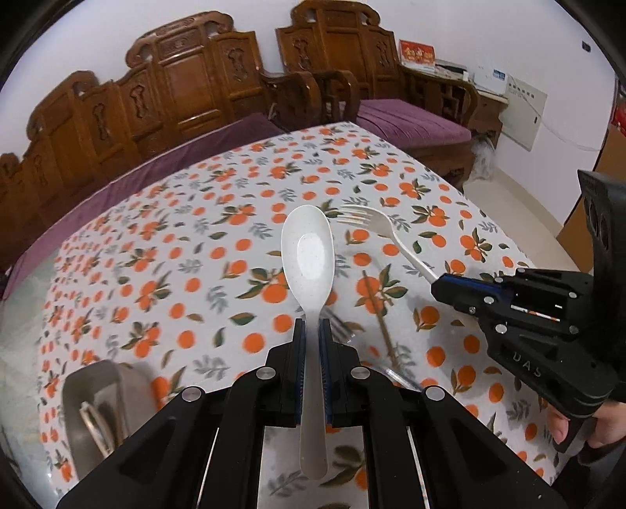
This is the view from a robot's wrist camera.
Q1. The white plastic spoon at <307, 250>: more than 30 centimetres from the lens or not? True or false?
A1. False

Q2. How far from the white plastic spoon at <307, 250> is the point at <448, 240>?
A2. 22.0 centimetres

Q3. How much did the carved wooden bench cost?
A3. I can't tell the bench's price from what I see.

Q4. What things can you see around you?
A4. I can see a white spoon, a white fork, a grey container, a table with a patterned cover, carved wooden seats with cushions, another gripper and part of someone's hand.

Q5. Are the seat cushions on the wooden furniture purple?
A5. Yes, they're purple.

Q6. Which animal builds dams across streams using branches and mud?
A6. Beavers build dams from branches and mud.

